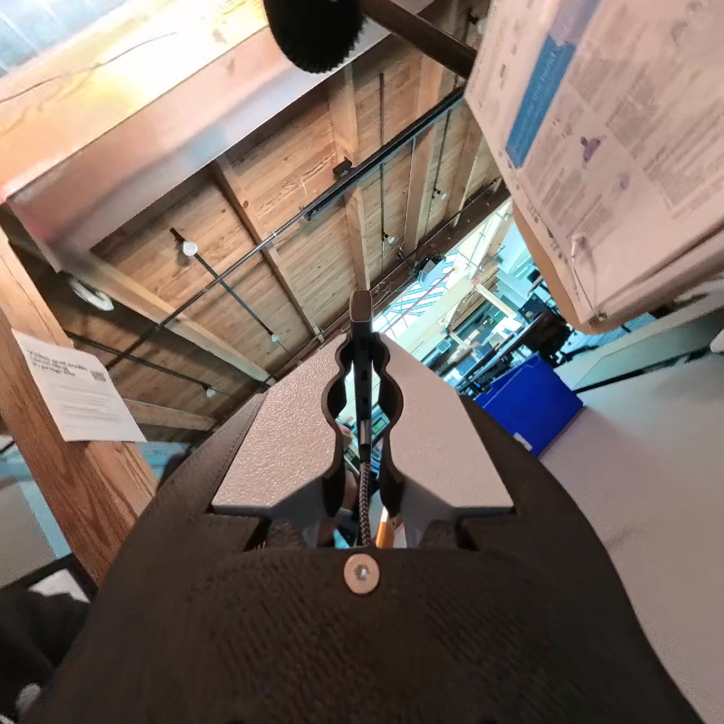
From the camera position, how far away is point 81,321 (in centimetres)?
259.8

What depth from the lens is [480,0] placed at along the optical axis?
314.5 cm

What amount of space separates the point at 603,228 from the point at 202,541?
1.314 feet

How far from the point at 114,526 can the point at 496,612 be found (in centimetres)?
106.2

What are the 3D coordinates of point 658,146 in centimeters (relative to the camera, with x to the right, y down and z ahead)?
(23.4, -17.0, 24.0)

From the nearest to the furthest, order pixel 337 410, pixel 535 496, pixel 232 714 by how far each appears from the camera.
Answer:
pixel 232 714
pixel 535 496
pixel 337 410

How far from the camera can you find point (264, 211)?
10.333 feet

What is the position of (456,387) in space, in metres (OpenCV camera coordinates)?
(1.464, 0.400, 4.708)

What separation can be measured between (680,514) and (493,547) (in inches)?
9.52

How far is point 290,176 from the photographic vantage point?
3060 millimetres

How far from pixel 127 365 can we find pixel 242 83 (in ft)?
9.907

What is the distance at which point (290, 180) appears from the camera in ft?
10.145

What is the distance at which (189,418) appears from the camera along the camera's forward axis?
4701 mm

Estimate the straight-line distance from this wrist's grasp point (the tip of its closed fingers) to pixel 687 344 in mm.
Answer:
451

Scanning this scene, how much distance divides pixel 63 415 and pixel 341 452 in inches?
45.06

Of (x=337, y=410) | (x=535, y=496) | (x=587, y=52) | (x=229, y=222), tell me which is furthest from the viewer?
(x=229, y=222)

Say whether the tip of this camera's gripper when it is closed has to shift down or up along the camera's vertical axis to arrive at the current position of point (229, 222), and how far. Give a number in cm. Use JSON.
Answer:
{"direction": "up", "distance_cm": 134.2}

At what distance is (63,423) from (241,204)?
2.324m

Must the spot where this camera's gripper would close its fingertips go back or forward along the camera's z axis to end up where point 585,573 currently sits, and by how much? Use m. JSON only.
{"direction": "back", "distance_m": 0.099}

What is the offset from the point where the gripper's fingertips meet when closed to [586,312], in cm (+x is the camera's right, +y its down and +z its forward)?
(24.6, -4.0, 17.9)

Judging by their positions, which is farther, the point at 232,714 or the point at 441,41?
the point at 441,41

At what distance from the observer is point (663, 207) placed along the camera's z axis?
24.5cm

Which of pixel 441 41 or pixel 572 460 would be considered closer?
pixel 572 460

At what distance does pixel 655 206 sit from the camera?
0.819 feet

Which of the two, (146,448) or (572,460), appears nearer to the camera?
(572,460)

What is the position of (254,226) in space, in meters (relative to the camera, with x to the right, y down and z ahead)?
(-1.014, -1.277, 2.861)

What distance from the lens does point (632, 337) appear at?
54.4 centimetres
